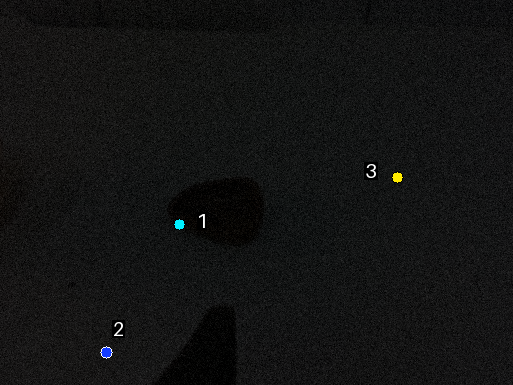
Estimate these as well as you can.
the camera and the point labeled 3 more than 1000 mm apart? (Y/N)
N
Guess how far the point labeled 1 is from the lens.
481 mm
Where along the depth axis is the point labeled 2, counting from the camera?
408 mm
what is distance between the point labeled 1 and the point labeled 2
135 mm
